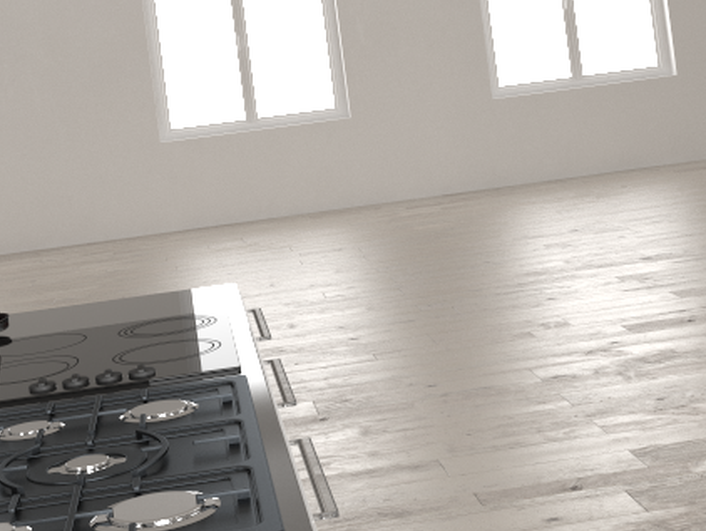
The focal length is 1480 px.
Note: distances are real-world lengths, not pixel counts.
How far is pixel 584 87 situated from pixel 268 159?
306 centimetres

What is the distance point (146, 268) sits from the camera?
1117 cm

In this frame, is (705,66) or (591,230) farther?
(705,66)

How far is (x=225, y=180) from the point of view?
538 inches

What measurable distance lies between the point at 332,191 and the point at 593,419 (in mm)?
8524

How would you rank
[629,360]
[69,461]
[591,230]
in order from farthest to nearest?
[591,230] > [629,360] > [69,461]

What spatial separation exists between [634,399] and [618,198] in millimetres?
6456

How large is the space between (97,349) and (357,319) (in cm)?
518

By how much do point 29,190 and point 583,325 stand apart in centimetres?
760

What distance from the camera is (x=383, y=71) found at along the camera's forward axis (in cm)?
1372

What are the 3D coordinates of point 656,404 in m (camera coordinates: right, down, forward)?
(1.09, 0.49, 5.52)

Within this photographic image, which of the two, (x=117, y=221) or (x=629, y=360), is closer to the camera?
(x=629, y=360)

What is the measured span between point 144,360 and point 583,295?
5439 millimetres

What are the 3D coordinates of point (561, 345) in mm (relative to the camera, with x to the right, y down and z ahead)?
(914, 341, 6702)

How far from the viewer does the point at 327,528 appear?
4.56 metres

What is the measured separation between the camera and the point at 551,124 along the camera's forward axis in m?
14.0

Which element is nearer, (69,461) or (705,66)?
(69,461)

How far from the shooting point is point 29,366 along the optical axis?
2736 millimetres

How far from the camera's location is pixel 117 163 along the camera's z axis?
13524 millimetres

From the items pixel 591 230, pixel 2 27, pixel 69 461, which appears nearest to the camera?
pixel 69 461

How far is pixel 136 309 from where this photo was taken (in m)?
3.30

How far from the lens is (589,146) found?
14.0 metres

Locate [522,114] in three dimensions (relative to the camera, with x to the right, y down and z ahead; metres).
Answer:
(1.59, -1.41, 13.92)
